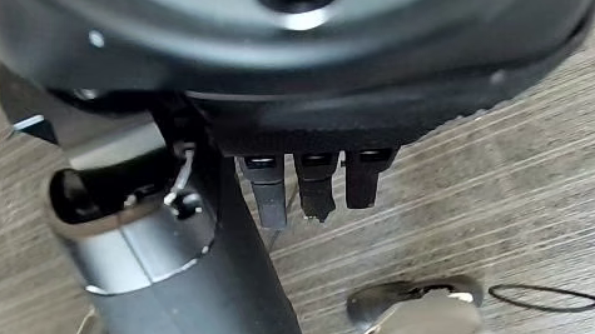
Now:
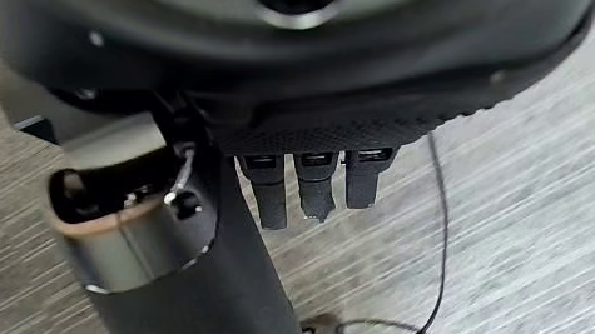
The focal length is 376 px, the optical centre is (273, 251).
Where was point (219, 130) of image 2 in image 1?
on the gripper
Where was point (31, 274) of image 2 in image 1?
hidden
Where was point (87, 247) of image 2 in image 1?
on the gripper
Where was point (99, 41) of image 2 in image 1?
on the gripper
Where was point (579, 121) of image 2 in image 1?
out of view
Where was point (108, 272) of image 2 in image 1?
on the gripper
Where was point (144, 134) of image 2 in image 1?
moved
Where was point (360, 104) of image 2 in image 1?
on the gripper
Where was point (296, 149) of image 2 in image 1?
on the gripper
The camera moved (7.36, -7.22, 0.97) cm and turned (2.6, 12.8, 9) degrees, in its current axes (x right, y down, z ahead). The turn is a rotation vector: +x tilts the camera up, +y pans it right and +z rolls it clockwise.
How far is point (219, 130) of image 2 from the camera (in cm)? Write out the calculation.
Same point in image 1: it moves with the camera, so can't triangulate
Depth by eye ≈ 6.9 cm
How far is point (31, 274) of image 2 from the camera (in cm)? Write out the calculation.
Same point in image 1: hidden, so can't triangulate
Depth by eye ≈ 62.4 cm
